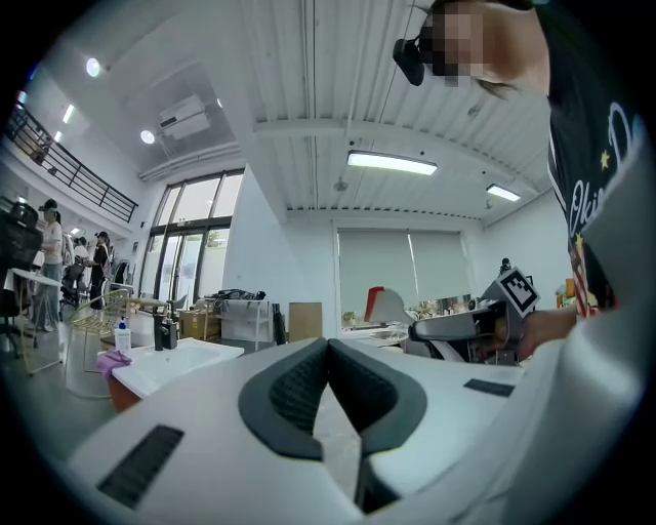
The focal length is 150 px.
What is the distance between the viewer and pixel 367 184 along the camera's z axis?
2.42 m

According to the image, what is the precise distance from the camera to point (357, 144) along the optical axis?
1665 millimetres

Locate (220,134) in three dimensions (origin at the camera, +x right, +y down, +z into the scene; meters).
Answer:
(-3.058, -3.575, 3.234)

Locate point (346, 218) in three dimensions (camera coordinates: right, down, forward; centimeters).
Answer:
(44.0, -82.5, 319.8)

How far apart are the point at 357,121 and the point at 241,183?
3290 millimetres

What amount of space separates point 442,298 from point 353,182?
325.9 centimetres

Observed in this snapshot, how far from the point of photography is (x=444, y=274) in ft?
10.55

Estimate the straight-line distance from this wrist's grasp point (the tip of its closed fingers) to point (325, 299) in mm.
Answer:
2812

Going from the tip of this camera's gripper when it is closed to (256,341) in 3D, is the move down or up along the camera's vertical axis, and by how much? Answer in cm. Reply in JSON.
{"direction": "down", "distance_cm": 113.9}

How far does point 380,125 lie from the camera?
136.9 centimetres

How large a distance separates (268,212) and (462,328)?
11.730 ft

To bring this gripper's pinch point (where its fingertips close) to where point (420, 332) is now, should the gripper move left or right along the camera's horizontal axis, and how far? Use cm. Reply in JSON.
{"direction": "right", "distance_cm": 11.7}

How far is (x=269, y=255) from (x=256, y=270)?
1.237 ft

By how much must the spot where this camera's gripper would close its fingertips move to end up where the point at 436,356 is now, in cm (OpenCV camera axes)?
(15.1, 9.0, 6.3)

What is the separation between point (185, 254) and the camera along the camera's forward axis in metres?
3.21

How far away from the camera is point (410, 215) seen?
3.25 metres

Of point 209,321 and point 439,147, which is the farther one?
point 209,321

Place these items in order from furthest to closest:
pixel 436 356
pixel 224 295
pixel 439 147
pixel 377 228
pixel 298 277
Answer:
pixel 377 228
pixel 298 277
pixel 224 295
pixel 439 147
pixel 436 356

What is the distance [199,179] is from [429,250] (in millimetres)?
7053

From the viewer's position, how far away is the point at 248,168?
11.713 feet

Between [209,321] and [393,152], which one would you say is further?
[209,321]

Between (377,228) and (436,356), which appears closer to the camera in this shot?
(436,356)

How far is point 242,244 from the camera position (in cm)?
301.5

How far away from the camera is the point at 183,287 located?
2.98 metres

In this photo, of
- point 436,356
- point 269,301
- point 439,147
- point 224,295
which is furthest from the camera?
point 269,301

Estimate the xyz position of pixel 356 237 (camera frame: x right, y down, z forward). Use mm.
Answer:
(652, -442, 3296)

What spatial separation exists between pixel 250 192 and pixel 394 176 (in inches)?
124.50
